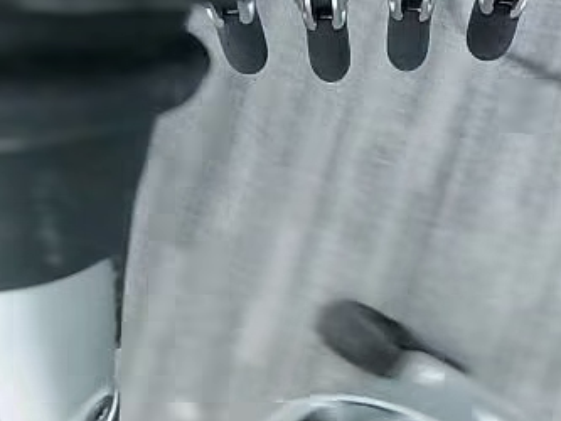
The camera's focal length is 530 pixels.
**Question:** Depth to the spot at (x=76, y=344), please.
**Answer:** 73 millimetres

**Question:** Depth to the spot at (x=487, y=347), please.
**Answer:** 577 millimetres

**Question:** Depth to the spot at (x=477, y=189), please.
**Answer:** 578 millimetres

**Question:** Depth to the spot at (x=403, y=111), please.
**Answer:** 587 millimetres

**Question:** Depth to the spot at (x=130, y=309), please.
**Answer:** 639 millimetres

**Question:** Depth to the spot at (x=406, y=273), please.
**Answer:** 589 millimetres

